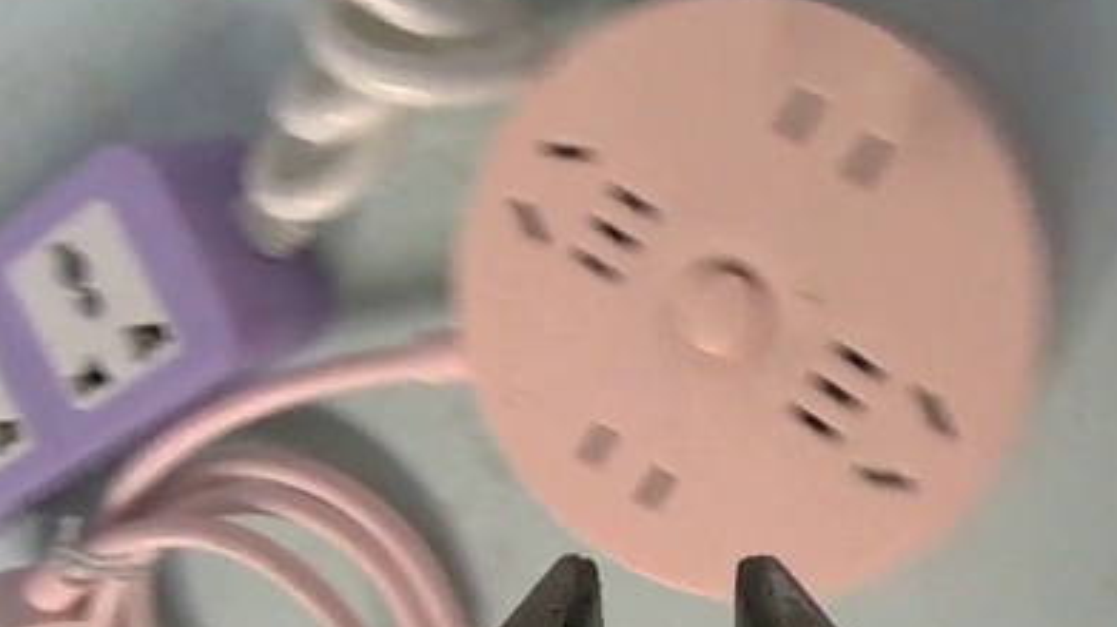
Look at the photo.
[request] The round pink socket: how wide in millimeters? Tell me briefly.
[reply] The width of the round pink socket is 98 mm.
